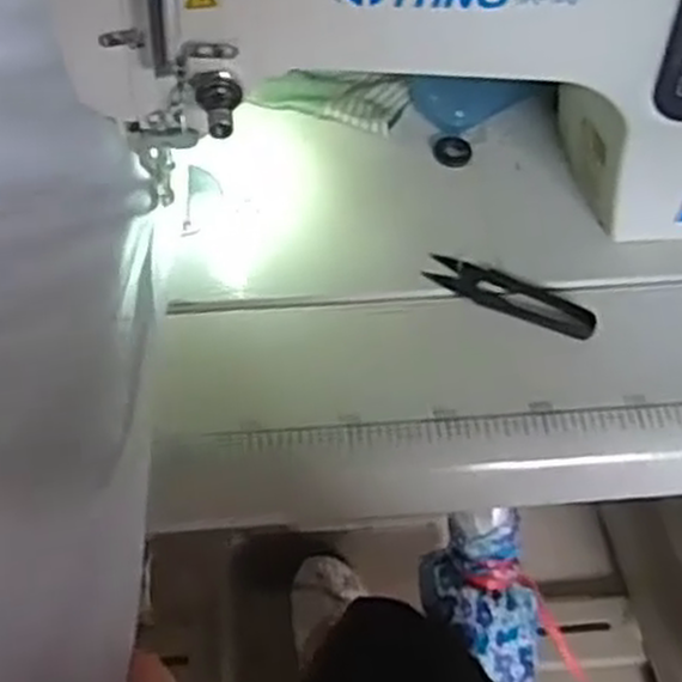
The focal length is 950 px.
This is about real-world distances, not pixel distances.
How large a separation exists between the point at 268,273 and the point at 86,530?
0.18 meters

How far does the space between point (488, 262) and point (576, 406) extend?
9.9 cm

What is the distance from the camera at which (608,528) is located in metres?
1.29

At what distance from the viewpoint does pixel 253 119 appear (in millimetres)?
635

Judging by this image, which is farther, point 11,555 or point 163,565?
point 163,565

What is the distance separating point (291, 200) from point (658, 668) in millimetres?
836

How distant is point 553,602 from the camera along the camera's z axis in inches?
49.78

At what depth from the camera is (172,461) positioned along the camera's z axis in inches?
19.47

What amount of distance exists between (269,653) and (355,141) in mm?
713

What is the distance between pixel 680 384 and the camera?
548 mm

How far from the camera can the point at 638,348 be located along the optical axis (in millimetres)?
555

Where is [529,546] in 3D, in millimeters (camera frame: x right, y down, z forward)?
(251, 266, 1372)

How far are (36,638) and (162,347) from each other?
0.490 feet

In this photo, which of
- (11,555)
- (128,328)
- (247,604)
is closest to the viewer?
(11,555)

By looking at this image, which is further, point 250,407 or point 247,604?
point 247,604

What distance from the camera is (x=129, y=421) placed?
0.50m

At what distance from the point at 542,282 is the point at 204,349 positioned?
0.21 metres

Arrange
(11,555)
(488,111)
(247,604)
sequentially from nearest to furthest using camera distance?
(11,555) < (488,111) < (247,604)

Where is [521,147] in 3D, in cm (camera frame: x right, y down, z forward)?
(12.2, -13.1, 64.0)

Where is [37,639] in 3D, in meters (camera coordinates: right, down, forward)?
(-0.141, 0.135, 0.467)

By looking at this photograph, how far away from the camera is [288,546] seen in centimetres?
116.0

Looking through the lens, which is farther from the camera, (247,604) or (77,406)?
(247,604)

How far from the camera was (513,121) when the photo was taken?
2.133 ft
